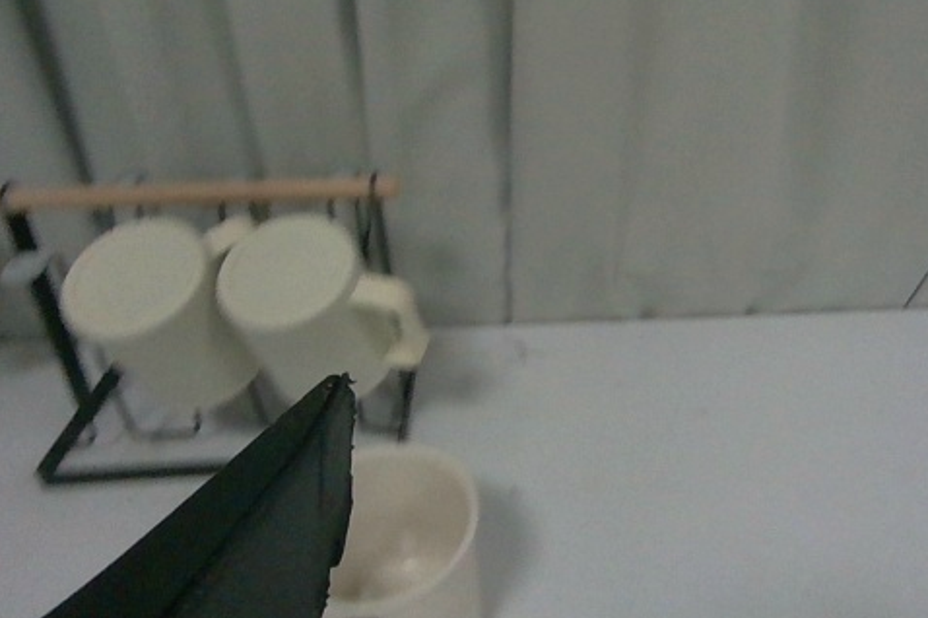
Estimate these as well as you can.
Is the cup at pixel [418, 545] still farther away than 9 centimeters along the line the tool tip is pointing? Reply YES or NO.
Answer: YES
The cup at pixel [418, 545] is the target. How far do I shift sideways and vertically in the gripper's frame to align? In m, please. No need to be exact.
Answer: 0.10 meters to the left; 0.32 meters down
